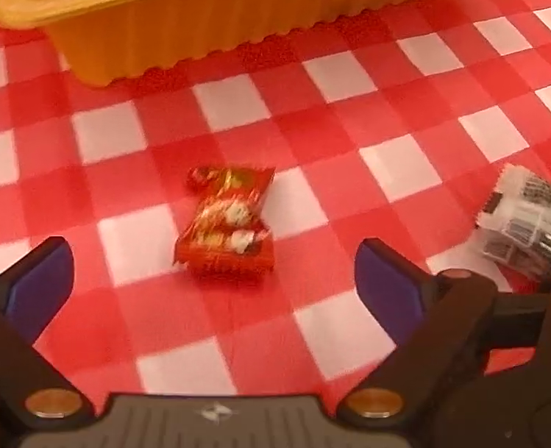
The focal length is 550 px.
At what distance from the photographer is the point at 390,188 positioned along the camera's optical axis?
0.727 ft

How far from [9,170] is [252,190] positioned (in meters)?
0.102

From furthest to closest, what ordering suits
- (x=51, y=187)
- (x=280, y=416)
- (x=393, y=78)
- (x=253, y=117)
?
(x=393, y=78)
(x=253, y=117)
(x=51, y=187)
(x=280, y=416)

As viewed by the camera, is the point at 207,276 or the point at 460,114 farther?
the point at 460,114

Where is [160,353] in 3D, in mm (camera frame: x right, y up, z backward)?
(-37, -44, -177)

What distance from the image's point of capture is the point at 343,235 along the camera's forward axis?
8.21 inches

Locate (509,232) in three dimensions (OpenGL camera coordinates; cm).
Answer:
(8.7, -0.6, -19.2)

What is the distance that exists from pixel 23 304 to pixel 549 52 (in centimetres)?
29.8

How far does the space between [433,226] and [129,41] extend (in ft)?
0.476

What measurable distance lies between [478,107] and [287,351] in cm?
15.2

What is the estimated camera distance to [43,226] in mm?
196

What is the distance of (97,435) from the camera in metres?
0.059

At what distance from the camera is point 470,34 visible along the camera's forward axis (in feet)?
0.920

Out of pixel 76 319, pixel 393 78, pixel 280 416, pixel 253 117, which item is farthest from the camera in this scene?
pixel 393 78

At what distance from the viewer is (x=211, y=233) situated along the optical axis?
0.611 ft

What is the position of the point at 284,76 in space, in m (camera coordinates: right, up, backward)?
(0.005, 0.068, -0.249)

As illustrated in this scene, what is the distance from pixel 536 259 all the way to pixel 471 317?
12.2cm

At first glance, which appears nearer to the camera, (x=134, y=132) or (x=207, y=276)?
(x=207, y=276)

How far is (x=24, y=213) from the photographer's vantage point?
0.198 m

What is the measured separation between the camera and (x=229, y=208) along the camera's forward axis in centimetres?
18.8

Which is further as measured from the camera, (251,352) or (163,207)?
(163,207)

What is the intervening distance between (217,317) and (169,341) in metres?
0.018

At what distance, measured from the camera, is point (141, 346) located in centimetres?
17.8
